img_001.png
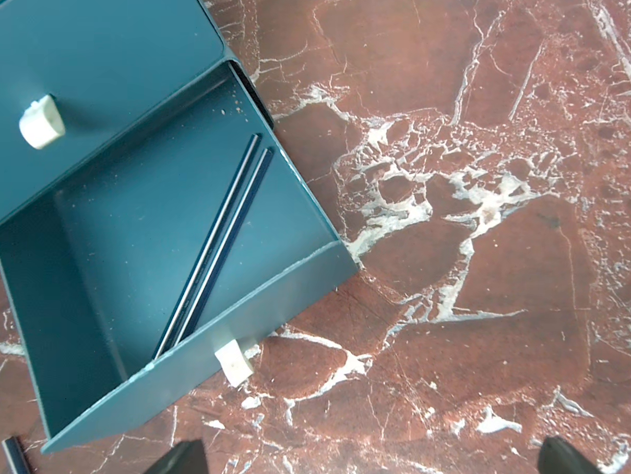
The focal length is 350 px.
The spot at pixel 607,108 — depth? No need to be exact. 229 millimetres
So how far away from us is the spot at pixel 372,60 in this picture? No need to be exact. 298 millimetres
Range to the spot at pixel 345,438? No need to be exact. 216 millimetres
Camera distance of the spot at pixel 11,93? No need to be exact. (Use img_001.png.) 194 millimetres
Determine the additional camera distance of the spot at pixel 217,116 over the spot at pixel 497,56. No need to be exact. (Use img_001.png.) 47 millimetres
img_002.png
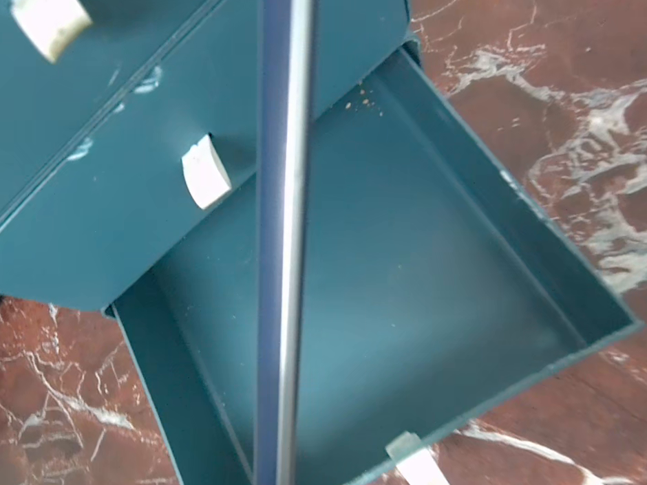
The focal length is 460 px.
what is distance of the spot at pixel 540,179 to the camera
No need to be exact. 251 millimetres
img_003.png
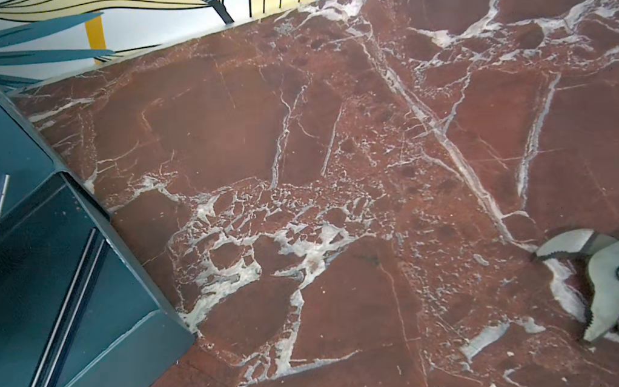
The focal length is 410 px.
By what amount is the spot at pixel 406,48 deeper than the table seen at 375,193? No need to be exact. 75 millimetres
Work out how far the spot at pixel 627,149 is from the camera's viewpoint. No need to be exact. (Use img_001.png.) 217 millimetres
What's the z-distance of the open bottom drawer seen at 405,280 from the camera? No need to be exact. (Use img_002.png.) 252 millimetres
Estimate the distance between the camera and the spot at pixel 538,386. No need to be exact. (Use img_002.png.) 225 millimetres
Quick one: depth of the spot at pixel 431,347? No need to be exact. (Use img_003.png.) 261 millimetres
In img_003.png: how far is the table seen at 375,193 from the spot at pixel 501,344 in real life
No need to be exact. 125 millimetres
